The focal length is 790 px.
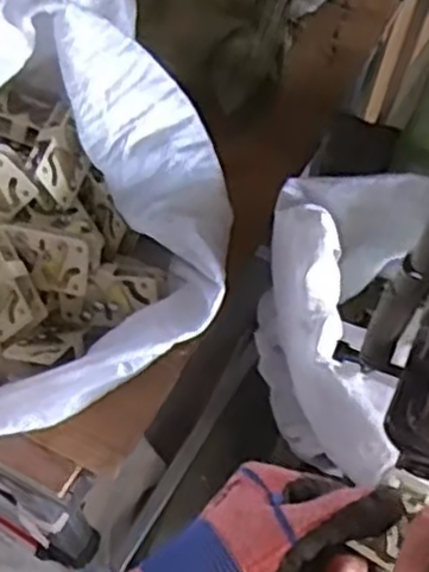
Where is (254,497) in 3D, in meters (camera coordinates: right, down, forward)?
(0.019, 0.101, 0.368)

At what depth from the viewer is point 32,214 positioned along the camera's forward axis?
24.17 inches

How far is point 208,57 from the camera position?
68.1cm

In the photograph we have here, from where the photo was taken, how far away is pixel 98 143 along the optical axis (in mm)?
575

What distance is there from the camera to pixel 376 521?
14.40 inches

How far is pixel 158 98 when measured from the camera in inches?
22.97

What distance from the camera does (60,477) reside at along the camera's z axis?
0.569m

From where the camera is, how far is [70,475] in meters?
0.572

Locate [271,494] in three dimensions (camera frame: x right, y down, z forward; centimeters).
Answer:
(2.7, 9.9, 37.0)

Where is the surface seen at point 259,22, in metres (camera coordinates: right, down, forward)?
(0.034, -0.210, 0.684)

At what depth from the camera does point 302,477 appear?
388mm

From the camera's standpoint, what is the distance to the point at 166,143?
58.5cm
